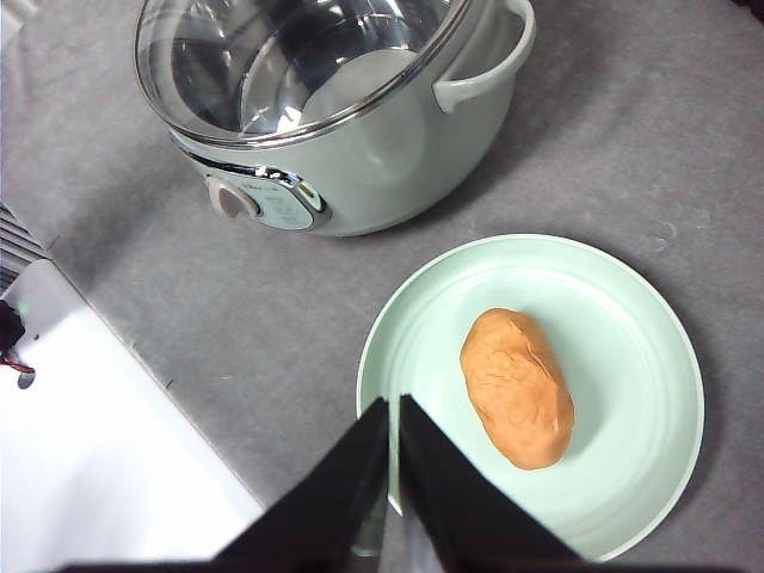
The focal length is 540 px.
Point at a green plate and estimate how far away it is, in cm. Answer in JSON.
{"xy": [618, 340], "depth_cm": 33.3}
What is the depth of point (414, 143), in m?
0.326
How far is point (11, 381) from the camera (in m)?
0.481
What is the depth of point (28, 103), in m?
0.631
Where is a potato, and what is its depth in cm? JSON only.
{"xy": [521, 400], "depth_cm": 29.5}
